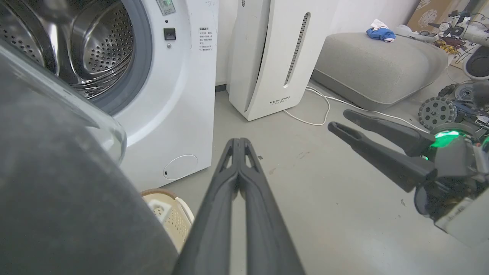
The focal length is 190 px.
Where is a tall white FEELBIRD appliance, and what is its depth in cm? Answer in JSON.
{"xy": [280, 26], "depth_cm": 66.0}
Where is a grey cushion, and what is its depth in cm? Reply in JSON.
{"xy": [374, 71], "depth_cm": 111.1}
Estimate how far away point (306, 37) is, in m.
0.760
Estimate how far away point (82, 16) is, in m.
0.527
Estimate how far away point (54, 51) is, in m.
0.545
